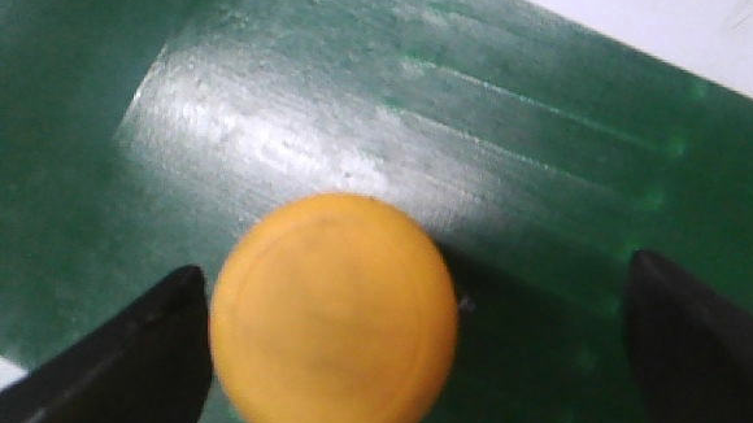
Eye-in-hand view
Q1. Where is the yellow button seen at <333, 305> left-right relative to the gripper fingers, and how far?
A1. Something like 1.5 cm to the left.

